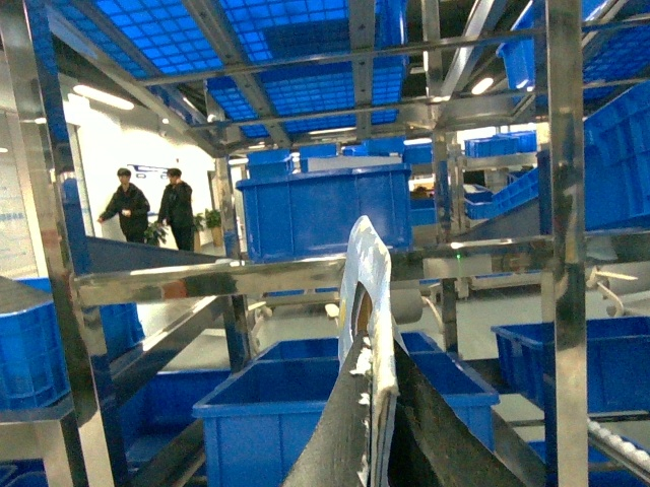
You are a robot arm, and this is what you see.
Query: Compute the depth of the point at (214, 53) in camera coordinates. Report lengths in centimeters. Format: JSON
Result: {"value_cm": 77.8}
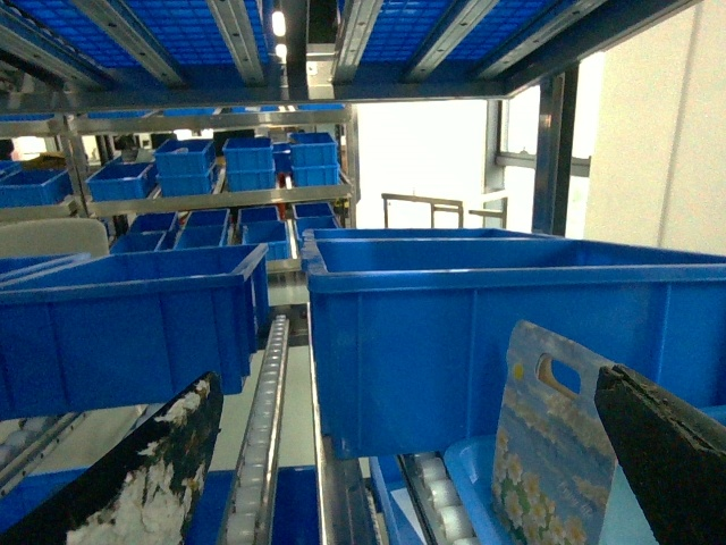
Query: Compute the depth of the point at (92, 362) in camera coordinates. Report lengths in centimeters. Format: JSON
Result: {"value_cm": 58.4}
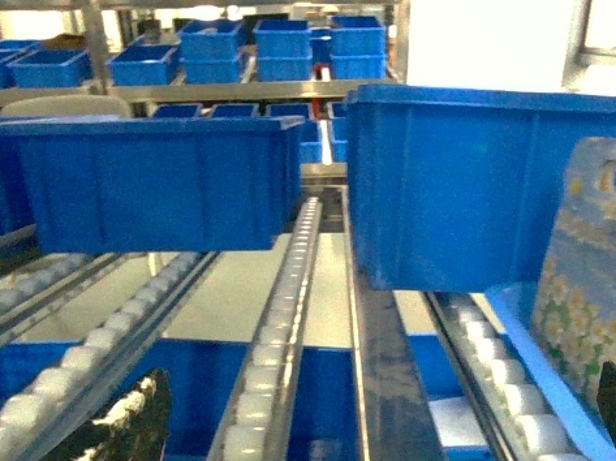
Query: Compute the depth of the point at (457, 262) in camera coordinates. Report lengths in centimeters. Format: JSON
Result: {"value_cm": 44.3}
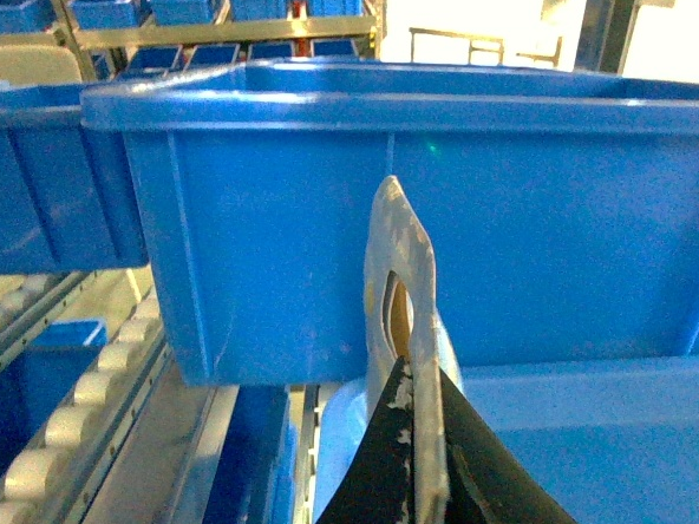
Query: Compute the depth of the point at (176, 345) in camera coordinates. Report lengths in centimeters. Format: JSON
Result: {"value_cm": 28.4}
